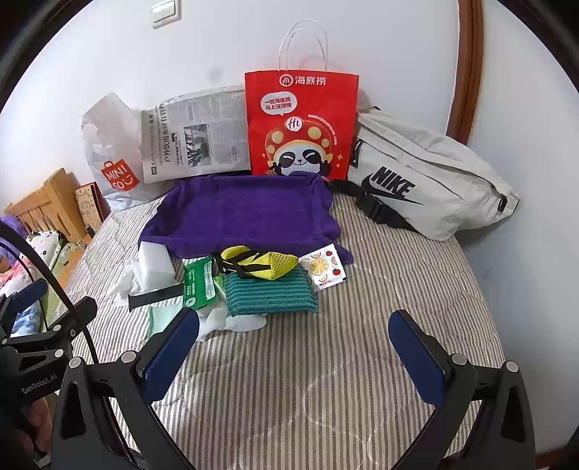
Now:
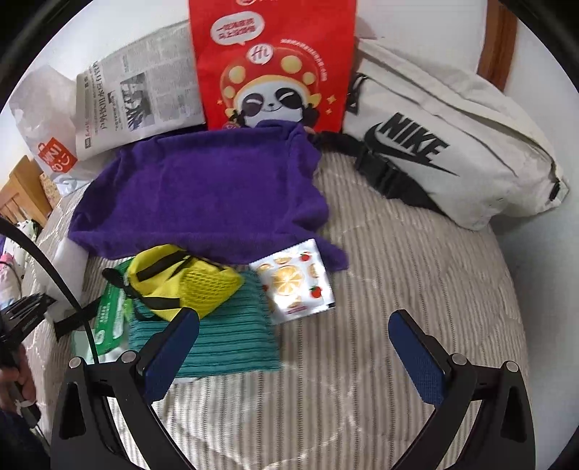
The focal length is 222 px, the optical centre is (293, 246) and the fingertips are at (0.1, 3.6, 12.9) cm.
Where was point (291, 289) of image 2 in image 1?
[322, 271]
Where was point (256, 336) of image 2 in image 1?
[306, 290]
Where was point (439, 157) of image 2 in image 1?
[409, 193]
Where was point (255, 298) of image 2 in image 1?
[302, 273]
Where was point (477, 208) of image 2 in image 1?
[439, 224]
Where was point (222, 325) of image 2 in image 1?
[286, 284]
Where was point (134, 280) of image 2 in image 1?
[227, 262]
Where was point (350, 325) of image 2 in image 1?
[356, 292]
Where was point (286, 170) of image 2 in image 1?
[311, 205]
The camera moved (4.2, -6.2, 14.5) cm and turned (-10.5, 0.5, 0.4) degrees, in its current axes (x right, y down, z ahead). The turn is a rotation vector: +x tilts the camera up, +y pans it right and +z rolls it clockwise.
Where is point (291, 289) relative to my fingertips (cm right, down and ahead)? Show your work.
In image 1: (322, 271)
Lens distortion: small
Without the rotation = (322, 271) rotated by (10.5, -0.5, -0.4) degrees = (320, 230)
Shift in y = 230 - 289 = -59 px
Pixels from centre = 230 - 246 = -16 px
Depth = (focal length * move down - pixels from centre * move ahead) / shift = (222 * (-6.2) - (-16) * 14.5) / (-59) = (-1376.4 - (-232)) / (-59) = -1144.4 / (-59) = 19.4 cm
Right of the camera = (x - centre x) * depth / focal length = (291 - 293) * 19.4 / 222 = -0.2 cm
Down from the camera = (y - centre y) * depth / focal length = (289 - 246) * 19.4 / 222 = 3.8 cm
From the fingertips = (right, down, depth) - fingertips = (-0.2, 3.8, 19.4) - (0.1, 3.6, 12.9) = (-0.3, 0.2, 6.5) cm
Between the fingers? no
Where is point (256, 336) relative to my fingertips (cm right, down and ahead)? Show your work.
In image 1: (306, 290)
Lens distortion: small
Without the rotation = (306, 290) rotated by (10.5, -0.5, -0.4) degrees = (304, 249)
Shift in y = 249 - 336 = -87 px
Pixels from centre = 249 - 246 = 3 px
Depth = (focal length * move down - pixels from centre * move ahead) / shift = (222 * (-6.2) - 3 * 14.5) / (-87) = (-1376.4 - 43.5) / (-87) = -1419.9 / (-87) = 16.3 cm
Right of the camera ≈ -3.0 cm
Down from the camera ≈ 7.1 cm
From the fingertips = (right, down, depth) - fingertips = (-3.0, 7.1, 16.3) - (0.1, 3.6, 12.9) = (-3.1, 3.5, 3.4) cm
Between the fingers? no
